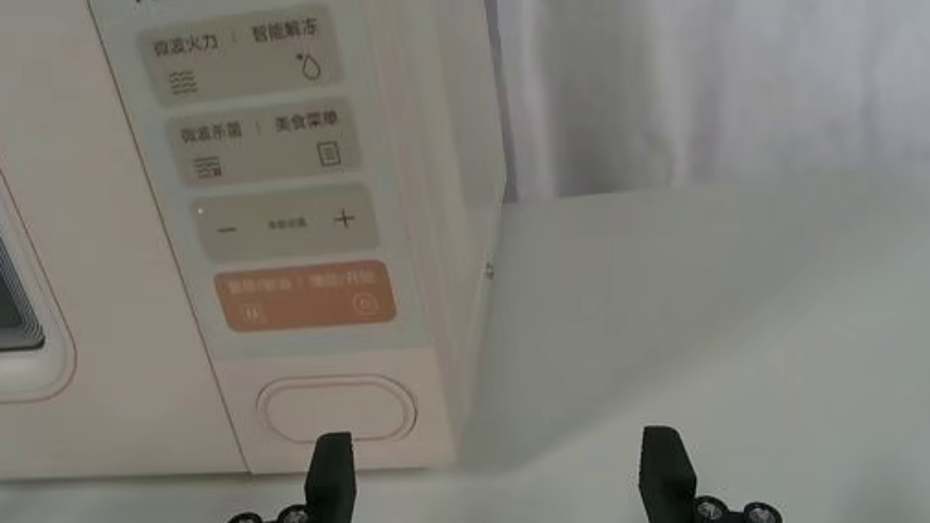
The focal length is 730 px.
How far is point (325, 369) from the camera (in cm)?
24.5
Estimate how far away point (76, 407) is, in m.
0.267
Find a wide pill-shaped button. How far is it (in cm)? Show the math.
Location: (336, 413)
Edge pixels: (258, 408), (415, 408)
Size in pixels = 415 − 258 = 157 px
Physical size ≈ 5.6 cm
Distance from the camera = focal length × physical size / size in pixels = 730 × 5.6 / 157 = 26.0 cm
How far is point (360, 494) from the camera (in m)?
0.270
